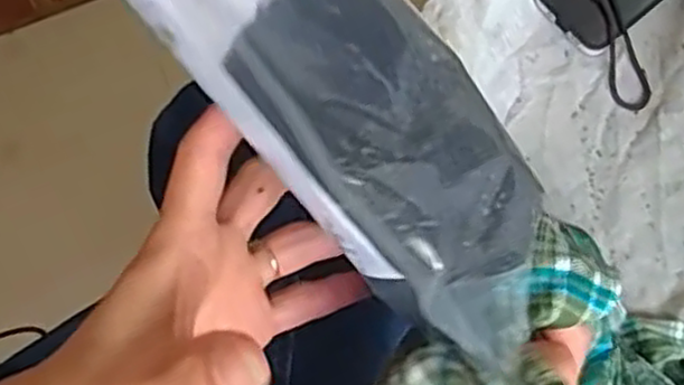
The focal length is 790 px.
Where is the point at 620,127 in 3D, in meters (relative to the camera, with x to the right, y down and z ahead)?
(0.217, -0.051, 0.592)

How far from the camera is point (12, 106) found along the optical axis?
1.289m

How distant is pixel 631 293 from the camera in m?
0.552

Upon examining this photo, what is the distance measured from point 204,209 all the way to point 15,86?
1108 mm

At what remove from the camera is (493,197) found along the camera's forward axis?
27.3 cm

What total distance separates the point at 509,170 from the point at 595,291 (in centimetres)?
5.7

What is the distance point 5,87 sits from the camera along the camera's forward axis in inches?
50.74

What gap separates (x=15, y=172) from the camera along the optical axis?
127.3 centimetres

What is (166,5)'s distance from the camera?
230mm

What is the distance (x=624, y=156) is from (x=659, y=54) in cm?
9.4

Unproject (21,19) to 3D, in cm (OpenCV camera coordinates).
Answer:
(-47.9, -26.5, 126.1)

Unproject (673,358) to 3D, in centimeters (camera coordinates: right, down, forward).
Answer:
(22.4, 11.2, 51.9)

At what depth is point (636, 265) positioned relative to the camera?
1.830ft

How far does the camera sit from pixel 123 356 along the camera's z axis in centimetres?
26.7

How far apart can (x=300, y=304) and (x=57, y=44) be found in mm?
1067

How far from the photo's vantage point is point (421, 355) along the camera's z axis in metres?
0.271

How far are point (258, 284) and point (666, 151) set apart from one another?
0.380 metres
